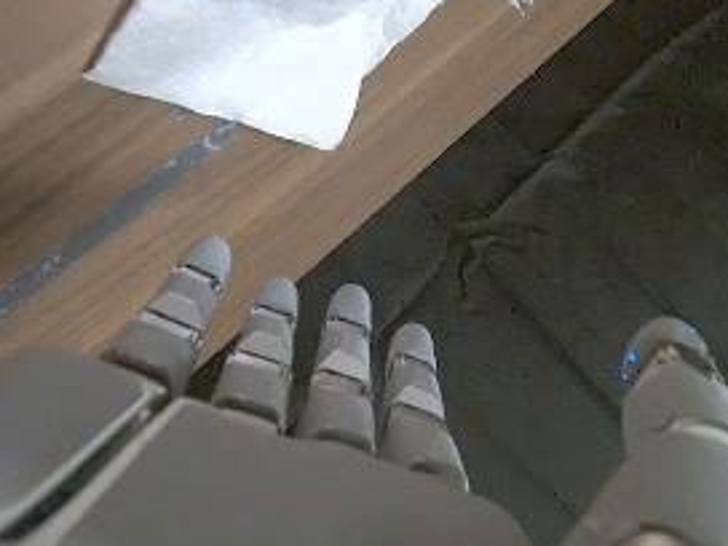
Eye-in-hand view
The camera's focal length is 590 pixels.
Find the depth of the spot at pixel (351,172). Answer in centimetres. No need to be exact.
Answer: 41 centimetres
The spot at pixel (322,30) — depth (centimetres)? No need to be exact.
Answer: 24 centimetres
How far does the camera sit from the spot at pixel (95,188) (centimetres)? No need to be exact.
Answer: 22 centimetres
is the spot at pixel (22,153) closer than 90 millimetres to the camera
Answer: nope
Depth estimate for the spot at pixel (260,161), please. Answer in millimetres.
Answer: 300 millimetres
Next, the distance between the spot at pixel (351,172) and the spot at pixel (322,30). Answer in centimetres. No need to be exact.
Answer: 17 centimetres
